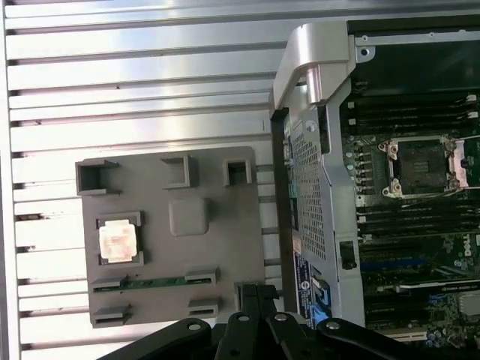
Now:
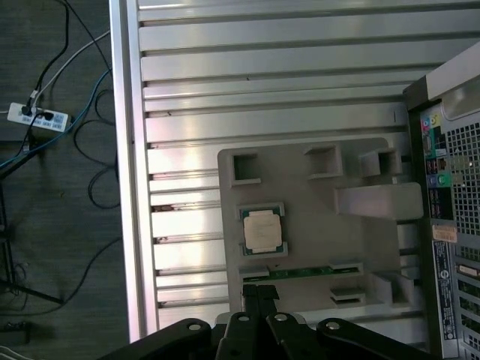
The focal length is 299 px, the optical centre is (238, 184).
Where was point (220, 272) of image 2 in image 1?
[81, 281]
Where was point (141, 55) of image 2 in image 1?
[8, 64]
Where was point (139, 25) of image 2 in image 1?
[7, 34]
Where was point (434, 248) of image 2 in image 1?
[295, 259]
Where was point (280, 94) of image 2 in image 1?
[146, 103]
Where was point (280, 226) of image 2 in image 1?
[135, 236]
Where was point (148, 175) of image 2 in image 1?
[13, 184]
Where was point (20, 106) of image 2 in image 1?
out of view
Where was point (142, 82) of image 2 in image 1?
[9, 91]
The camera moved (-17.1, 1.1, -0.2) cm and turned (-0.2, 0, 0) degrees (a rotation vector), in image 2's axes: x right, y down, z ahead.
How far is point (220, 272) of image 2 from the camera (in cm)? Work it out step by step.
Same point in image 1: (81, 281)
Lens distortion: small
With the camera's turn undone = (81, 281) rotated by (0.2, 0, 0) degrees = (81, 280)
Shift in x = 81 − 220 = -139 px
Pixels from centre = 81 − 238 = -157 px
Depth = (focal length × move right − pixels from centre × move ahead) / shift = (299 × (-17.1) − (-157) × (-0.2)) / (-139) = (-5112.9 − 31.4) / (-139) = -5144.3 / (-139) = 37.0 cm
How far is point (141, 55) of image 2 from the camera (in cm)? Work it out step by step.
Same point in image 1: (8, 64)
Lens distortion: small
With the camera's turn undone = (8, 64) rotated by (0.2, 0, 0) degrees = (8, 63)
Shift in x = 8 − 141 = -133 px
Pixels from centre = 8 − 238 = -230 px
Depth = (focal length × move right − pixels from centre × move ahead) / shift = (299 × (-17.1) − (-230) × (-0.2)) / (-133) = (-5112.9 − 46) / (-133) = -5158.9 / (-133) = 38.8 cm
